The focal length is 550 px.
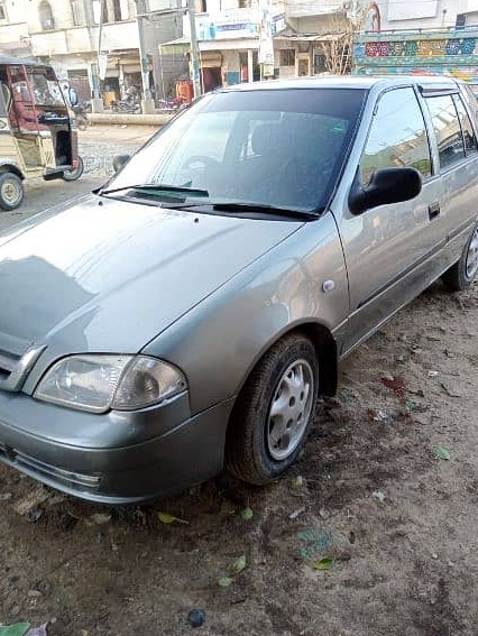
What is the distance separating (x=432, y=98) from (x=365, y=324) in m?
1.80

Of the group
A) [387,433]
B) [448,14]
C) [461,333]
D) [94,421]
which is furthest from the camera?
[448,14]

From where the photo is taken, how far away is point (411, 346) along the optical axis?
388 cm

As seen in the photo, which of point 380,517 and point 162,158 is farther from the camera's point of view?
point 162,158

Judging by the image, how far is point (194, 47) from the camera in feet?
72.0

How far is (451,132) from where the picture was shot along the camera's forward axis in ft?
12.8

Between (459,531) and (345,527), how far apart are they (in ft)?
1.57

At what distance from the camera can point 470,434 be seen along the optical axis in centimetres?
291

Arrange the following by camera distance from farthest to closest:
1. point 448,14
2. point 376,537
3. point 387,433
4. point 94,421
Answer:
point 448,14 > point 387,433 > point 376,537 > point 94,421

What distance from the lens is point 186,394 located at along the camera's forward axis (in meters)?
1.90

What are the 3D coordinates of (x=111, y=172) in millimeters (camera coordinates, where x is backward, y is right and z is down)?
(-11975, -2772, -3177)

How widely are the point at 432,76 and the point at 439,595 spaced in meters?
3.44

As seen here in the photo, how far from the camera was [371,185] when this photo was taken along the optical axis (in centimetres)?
267

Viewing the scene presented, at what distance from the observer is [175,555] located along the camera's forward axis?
2.20m

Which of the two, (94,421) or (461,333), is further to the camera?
(461,333)

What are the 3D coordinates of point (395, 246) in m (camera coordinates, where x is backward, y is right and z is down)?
(-3.06, 0.88, -0.40)

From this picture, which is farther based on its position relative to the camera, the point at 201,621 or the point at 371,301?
the point at 371,301

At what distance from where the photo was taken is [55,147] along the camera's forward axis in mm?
9972

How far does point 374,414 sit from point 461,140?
7.49ft

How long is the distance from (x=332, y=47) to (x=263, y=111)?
24186mm

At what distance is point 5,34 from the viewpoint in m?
37.9

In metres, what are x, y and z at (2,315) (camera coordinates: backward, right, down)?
(-2.13, -0.92, -0.01)

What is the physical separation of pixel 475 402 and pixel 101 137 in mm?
18473
